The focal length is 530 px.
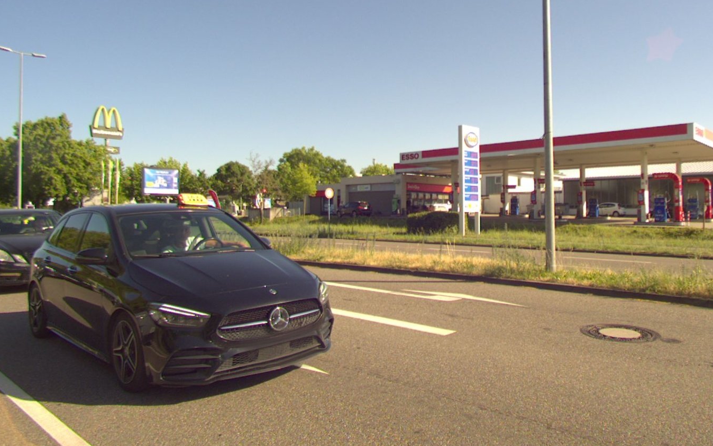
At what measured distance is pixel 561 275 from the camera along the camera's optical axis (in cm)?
906

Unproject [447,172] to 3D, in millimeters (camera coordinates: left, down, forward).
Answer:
(-9536, -5113, 53893)

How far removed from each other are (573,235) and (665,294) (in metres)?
21.4

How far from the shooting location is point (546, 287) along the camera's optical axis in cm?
886

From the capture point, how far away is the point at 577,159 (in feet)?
135

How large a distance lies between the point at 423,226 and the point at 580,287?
2406cm

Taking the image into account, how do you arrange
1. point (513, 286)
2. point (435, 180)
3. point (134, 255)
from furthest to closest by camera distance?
1. point (435, 180)
2. point (513, 286)
3. point (134, 255)

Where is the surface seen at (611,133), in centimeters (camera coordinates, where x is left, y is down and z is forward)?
(-1636, -558, 3221)

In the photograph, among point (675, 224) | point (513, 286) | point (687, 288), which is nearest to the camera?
point (687, 288)

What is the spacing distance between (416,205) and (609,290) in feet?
159

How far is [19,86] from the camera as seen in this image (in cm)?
3160

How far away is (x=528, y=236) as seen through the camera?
1088 inches

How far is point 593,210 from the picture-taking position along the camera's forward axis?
1775 inches

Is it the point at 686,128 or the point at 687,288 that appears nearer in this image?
the point at 687,288

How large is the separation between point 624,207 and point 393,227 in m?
28.4

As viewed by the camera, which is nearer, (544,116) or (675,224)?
(544,116)

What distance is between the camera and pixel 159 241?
21.4 feet

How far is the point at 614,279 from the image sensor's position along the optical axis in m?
8.57

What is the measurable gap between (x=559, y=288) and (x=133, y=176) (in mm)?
79895

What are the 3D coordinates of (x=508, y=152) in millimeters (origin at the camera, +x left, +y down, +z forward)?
(-11159, -5046, 37786)

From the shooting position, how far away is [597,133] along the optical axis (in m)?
32.9

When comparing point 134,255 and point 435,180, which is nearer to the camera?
point 134,255

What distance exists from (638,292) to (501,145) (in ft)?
104
